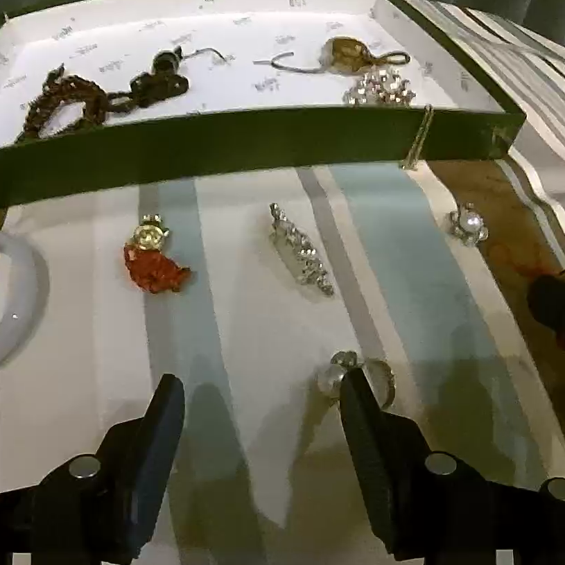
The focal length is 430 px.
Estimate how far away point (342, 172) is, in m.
0.200
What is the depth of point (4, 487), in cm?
11.0
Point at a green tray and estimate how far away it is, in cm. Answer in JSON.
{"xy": [188, 155], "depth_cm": 18.0}
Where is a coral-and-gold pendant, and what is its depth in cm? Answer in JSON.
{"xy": [154, 266], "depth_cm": 15.4}
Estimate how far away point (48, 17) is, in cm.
26.6
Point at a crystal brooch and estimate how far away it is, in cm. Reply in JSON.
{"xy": [301, 258], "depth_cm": 16.7}
